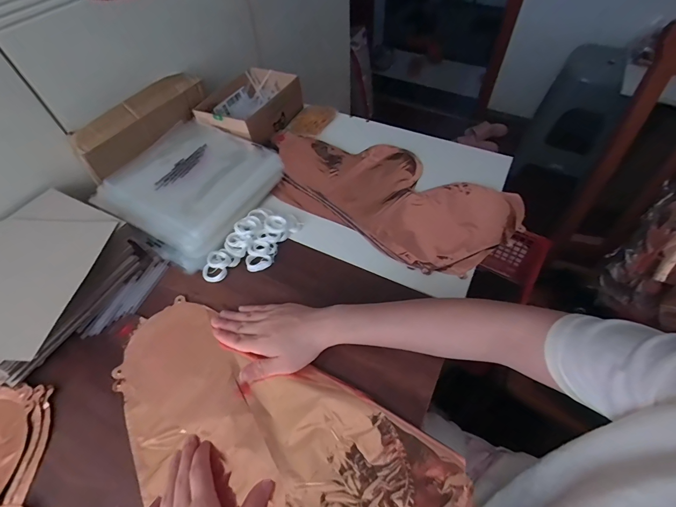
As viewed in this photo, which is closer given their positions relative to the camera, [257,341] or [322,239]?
[257,341]

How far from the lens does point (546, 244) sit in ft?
2.774

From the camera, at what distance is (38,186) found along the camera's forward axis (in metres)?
0.516

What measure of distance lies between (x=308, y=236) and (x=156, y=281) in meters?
0.226

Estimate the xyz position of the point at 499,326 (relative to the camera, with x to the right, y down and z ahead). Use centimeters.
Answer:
(16.8, 7.6, 34.6)

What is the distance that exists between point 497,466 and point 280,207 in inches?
18.92

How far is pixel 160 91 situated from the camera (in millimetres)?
564

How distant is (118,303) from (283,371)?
260 mm

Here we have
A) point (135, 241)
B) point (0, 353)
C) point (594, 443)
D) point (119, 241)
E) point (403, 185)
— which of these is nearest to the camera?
point (594, 443)

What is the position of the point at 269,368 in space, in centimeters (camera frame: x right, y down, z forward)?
(-7.7, 12.8, 37.3)

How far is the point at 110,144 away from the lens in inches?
20.39

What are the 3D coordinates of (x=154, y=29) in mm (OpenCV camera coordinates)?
(-375, -459, 682)

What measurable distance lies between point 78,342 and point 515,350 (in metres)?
0.517

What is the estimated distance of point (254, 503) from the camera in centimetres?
30.9

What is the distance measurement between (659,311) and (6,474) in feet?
3.748

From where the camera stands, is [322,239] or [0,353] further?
[322,239]

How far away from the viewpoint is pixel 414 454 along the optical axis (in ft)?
1.113

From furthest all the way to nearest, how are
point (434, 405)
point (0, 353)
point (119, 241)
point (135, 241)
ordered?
point (434, 405) > point (135, 241) > point (119, 241) > point (0, 353)

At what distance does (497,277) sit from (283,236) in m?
0.579

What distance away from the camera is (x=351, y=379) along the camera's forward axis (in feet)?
1.271

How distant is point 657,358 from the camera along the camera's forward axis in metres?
0.245

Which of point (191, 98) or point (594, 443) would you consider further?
point (191, 98)

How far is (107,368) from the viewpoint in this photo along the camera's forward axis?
0.402 m
